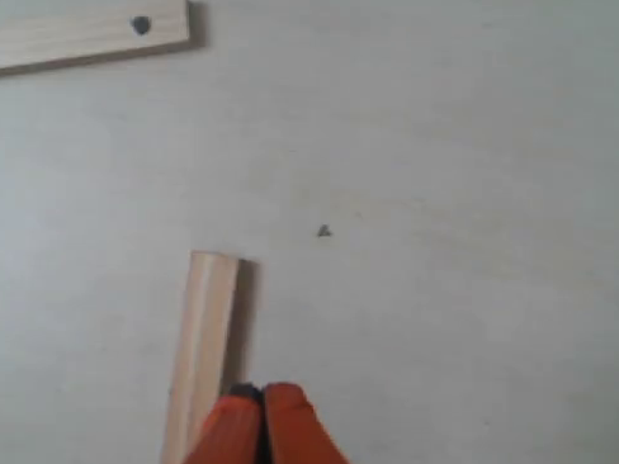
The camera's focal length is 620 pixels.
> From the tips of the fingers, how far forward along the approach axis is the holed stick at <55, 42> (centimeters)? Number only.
15.4
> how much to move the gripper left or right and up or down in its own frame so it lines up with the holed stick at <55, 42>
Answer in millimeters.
78 to the left; 67 up
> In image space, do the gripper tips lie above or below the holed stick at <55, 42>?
below
